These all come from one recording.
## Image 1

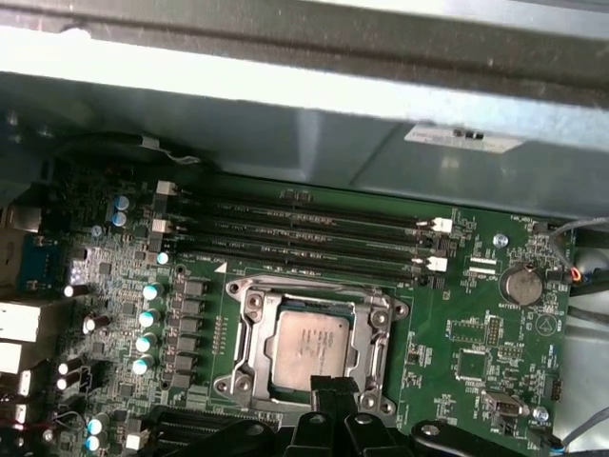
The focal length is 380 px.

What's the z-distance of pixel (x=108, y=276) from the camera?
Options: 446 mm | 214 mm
214 mm
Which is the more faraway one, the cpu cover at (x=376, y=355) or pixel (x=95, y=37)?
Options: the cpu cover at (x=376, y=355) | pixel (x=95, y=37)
the cpu cover at (x=376, y=355)
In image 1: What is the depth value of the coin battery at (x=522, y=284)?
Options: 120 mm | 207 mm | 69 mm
207 mm
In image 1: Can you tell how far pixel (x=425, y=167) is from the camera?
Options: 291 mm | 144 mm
144 mm
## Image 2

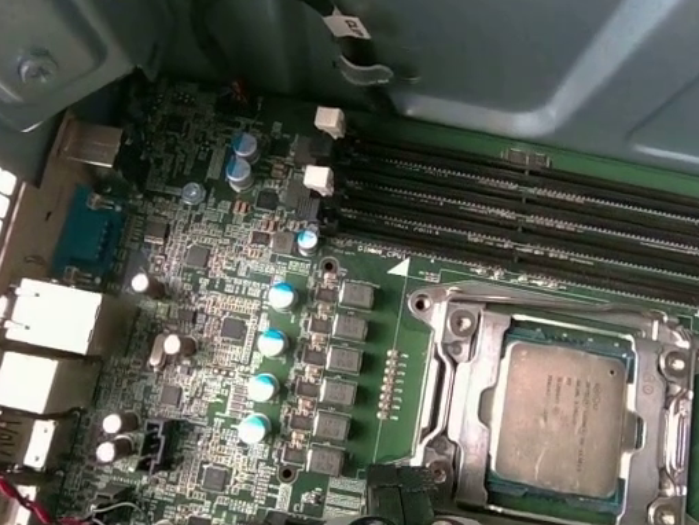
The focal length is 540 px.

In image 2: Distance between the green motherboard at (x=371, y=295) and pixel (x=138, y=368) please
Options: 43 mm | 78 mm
78 mm
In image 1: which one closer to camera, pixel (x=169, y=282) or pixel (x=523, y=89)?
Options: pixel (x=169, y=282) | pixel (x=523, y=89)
pixel (x=523, y=89)
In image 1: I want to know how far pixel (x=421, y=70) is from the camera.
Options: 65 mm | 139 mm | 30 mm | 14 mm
65 mm
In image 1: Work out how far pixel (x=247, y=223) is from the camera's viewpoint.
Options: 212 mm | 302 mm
212 mm
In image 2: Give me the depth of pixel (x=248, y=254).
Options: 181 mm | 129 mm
181 mm
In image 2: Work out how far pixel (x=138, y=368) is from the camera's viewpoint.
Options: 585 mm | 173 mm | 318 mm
173 mm
